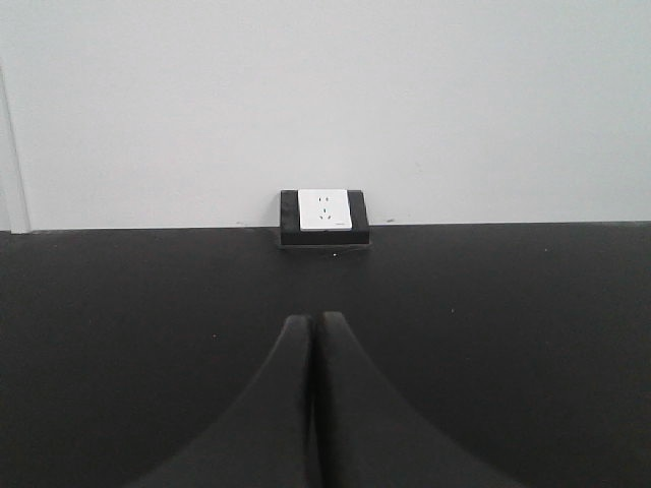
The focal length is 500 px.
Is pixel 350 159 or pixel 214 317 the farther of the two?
pixel 350 159

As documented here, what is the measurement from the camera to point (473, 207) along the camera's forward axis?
3.013 ft

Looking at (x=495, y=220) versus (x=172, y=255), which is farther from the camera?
(x=495, y=220)

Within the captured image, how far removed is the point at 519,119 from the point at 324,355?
2.840 feet

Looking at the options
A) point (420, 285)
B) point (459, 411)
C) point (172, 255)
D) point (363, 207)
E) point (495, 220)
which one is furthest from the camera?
point (495, 220)

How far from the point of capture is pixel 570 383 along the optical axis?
1.637ft

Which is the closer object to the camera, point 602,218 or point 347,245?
point 347,245

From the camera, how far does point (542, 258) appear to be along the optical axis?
2.567 feet

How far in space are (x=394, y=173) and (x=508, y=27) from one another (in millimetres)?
289

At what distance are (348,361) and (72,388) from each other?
476 mm

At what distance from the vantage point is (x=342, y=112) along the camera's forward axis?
0.833 meters

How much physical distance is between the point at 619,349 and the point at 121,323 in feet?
1.848

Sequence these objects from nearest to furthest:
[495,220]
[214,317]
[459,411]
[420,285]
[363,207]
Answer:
1. [459,411]
2. [214,317]
3. [420,285]
4. [363,207]
5. [495,220]

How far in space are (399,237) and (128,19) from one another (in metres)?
0.543

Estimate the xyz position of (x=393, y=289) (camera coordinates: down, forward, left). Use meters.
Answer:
(0.092, 0.677, -0.105)

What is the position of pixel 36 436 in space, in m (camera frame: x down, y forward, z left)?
(0.182, 0.425, 0.235)

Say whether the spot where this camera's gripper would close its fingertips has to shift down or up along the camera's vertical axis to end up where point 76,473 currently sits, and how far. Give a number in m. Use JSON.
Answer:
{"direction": "down", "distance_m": 0.165}

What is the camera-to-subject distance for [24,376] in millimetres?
498

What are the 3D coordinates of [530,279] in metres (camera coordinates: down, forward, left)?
(0.082, 0.715, -0.304)

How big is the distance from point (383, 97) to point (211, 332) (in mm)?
479

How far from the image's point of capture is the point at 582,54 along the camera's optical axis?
828 millimetres

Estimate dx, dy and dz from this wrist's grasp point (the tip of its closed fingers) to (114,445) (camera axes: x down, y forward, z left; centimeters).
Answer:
(15.5, 29.6, 16.6)

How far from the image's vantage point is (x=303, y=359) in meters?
0.093

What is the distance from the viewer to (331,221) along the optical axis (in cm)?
81.9

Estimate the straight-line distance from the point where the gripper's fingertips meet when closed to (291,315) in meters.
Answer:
0.497

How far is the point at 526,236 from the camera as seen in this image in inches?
34.29

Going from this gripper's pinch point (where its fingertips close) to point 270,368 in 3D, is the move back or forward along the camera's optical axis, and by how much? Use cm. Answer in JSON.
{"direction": "back", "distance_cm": 3.0}
